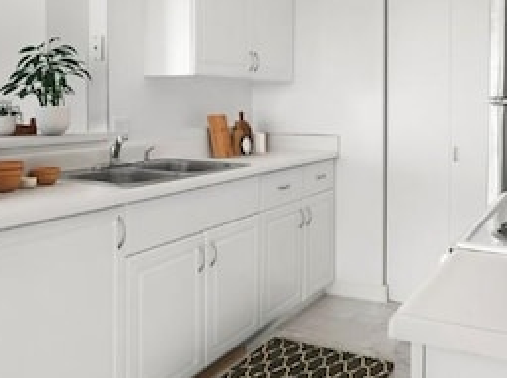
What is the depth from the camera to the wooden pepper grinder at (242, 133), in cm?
351.0
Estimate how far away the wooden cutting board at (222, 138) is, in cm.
336.9
